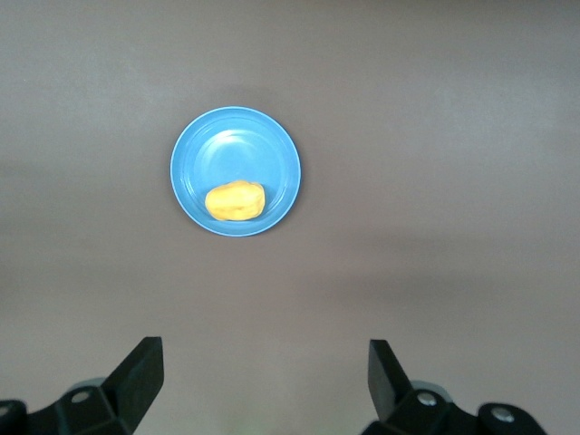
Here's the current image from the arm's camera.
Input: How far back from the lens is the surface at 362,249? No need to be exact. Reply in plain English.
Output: The surface at 362,249 is at a depth of 59 centimeters.
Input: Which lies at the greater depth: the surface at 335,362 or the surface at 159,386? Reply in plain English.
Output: Between the surface at 335,362 and the surface at 159,386, the one lying at greater depth is the surface at 335,362.
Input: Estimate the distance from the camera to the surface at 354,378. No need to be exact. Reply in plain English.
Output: The depth of the surface at 354,378 is 63 centimeters.
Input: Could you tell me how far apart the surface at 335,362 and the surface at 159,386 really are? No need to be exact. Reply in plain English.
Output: The surface at 159,386 lies at a distance from the surface at 335,362 of about 53 centimeters.
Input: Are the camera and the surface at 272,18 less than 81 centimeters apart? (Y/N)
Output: Y
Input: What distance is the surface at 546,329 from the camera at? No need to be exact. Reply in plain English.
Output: The distance from the camera to the surface at 546,329 comes out to 63 centimeters.
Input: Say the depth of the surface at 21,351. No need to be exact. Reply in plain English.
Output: The surface at 21,351 sits 60 centimeters from the camera.
